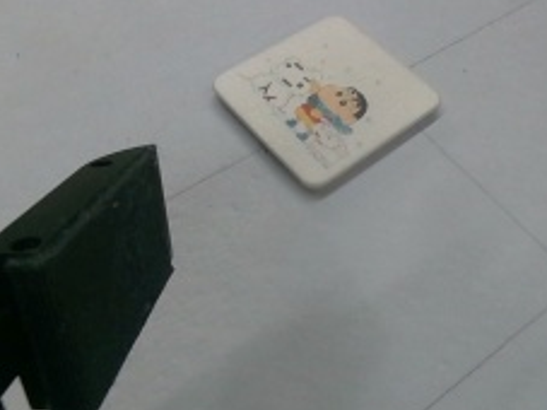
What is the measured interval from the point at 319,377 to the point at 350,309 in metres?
0.02

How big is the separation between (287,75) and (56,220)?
0.12 metres

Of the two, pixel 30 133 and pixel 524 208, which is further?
pixel 30 133

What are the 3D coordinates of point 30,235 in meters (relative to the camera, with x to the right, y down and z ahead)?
(-0.032, 0.004, 0.074)

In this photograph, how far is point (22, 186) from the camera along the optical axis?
17.1 centimetres

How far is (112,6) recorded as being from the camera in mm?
216

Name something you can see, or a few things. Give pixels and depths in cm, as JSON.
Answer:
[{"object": "tile", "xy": [326, 102], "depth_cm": 17.2}]

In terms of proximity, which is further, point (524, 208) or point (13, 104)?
point (13, 104)

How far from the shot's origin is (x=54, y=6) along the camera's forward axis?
0.22 m

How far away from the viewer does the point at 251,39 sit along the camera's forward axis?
19.9 cm

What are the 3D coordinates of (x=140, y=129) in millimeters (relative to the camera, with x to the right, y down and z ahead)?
(-43, -25, 180)

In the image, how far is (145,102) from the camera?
18.6 cm

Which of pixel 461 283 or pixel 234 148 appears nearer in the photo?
pixel 461 283

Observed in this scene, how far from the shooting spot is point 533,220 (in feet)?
0.48

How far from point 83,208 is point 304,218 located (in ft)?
0.28

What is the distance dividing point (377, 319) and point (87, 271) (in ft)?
0.27

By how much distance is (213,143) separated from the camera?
0.17 metres

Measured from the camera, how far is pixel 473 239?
14.6 cm
